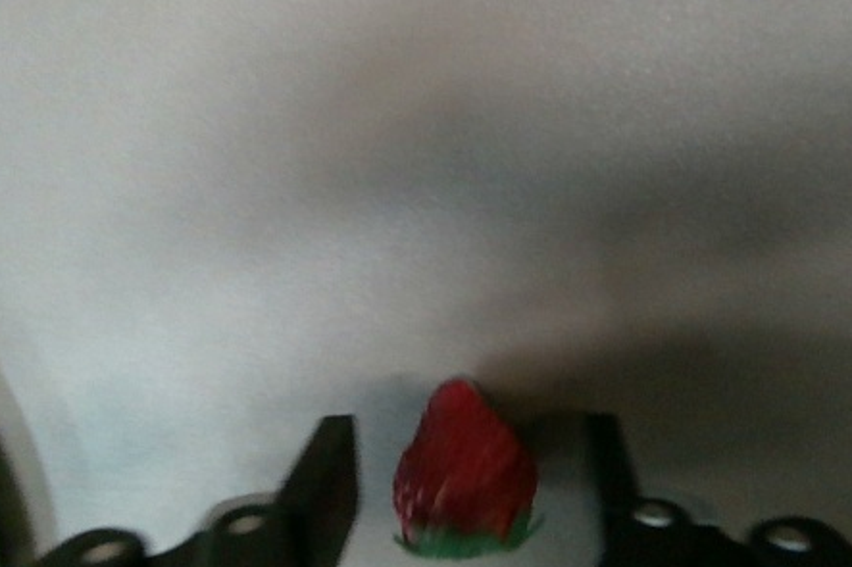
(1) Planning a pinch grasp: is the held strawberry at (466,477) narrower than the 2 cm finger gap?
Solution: no
